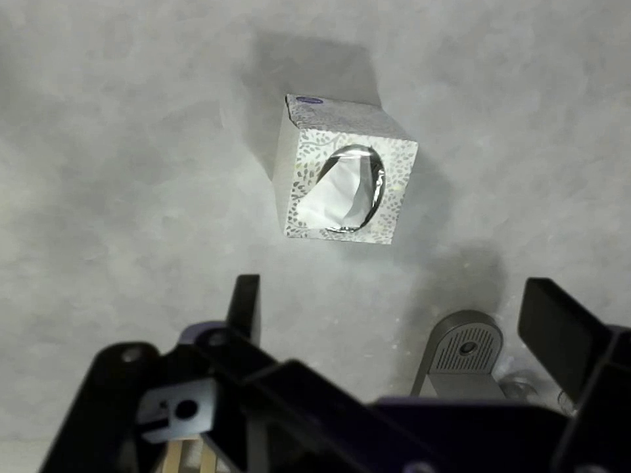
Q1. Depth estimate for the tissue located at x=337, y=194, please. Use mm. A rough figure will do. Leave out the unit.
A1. 433

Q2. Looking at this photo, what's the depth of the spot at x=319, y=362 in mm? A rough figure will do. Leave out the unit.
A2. 746

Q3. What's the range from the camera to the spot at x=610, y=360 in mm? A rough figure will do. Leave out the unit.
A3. 108

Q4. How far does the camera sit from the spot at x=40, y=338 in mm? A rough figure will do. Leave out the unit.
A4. 647

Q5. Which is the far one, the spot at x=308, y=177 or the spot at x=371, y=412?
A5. spot at x=308, y=177

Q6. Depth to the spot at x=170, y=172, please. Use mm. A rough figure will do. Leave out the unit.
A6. 560

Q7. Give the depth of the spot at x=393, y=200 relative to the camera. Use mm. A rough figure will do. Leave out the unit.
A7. 473

